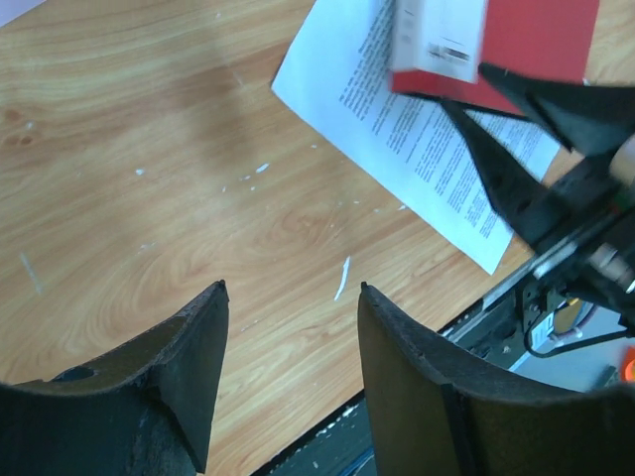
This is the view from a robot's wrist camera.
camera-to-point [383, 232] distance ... 0.326 m
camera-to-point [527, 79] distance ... 0.223 m
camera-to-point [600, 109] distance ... 0.183 m
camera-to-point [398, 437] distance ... 0.091 m
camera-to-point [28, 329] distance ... 0.201 m
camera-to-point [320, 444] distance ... 0.349 m
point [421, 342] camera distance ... 0.095 m
